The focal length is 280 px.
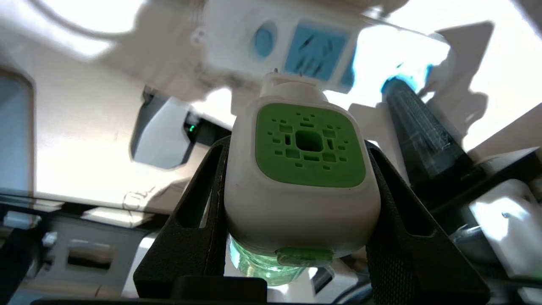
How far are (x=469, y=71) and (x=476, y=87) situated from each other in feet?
0.08

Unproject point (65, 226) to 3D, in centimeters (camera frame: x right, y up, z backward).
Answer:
(-25.4, -8.9, -33.3)

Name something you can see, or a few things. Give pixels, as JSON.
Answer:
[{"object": "power strip", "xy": [297, 46]}]

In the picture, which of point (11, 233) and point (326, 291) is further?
point (326, 291)

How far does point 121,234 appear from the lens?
0.35 metres

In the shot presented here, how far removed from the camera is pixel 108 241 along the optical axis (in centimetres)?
35.5

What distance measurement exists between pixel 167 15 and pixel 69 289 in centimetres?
43.7

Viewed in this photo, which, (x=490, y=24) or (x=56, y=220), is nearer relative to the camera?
(x=490, y=24)

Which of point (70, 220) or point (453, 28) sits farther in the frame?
point (70, 220)

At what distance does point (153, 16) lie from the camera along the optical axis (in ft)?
0.65

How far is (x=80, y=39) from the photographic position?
20.4 cm

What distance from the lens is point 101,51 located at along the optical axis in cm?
21.1

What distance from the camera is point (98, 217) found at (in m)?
0.34

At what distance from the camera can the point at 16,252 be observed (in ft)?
1.01

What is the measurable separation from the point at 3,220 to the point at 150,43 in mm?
280

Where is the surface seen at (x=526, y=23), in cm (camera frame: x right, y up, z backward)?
(22.1, 11.4, -23.6)

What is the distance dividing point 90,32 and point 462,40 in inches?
12.01

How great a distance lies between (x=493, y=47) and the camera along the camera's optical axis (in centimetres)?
24.7
